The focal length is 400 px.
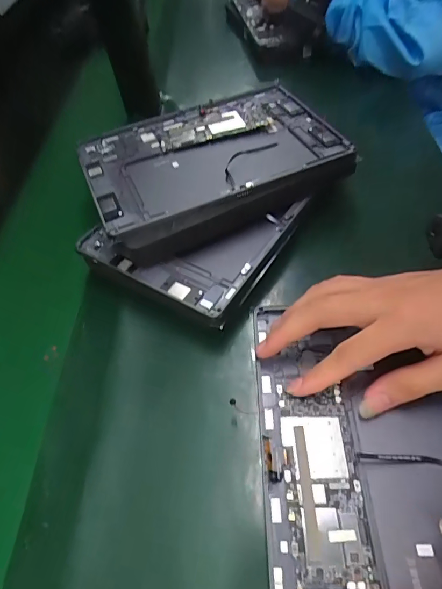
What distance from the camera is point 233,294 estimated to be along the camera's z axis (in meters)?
0.34

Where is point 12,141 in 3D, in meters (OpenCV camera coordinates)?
(-0.597, -0.440, 1.152)

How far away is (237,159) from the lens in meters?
0.39

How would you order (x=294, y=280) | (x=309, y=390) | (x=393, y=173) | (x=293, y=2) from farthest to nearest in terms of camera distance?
(x=393, y=173) > (x=293, y=2) > (x=294, y=280) > (x=309, y=390)

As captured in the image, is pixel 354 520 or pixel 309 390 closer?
pixel 354 520

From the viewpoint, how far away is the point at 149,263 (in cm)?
36.1

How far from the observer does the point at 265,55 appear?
540mm

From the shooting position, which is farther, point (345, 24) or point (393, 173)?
point (393, 173)

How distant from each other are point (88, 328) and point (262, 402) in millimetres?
179

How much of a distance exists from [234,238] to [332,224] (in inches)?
4.77

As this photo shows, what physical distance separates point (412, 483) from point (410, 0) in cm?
50.1

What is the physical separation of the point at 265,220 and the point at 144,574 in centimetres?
29.5

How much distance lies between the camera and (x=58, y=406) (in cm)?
32.2

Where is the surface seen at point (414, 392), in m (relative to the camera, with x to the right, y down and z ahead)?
(0.126, 0.063, 0.262)

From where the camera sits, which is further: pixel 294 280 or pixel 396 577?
pixel 294 280

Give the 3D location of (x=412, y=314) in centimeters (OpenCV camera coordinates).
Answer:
(12.2, 1.3, 25.7)

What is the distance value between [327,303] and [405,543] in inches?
5.74

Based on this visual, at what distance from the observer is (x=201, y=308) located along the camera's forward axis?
33.2 cm

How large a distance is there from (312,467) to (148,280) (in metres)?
0.20

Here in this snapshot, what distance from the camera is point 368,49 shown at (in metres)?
0.49

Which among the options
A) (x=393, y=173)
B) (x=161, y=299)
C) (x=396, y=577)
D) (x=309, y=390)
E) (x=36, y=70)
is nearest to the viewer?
(x=396, y=577)

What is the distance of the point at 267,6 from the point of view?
537 mm

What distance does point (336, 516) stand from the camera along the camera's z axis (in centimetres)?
23.3
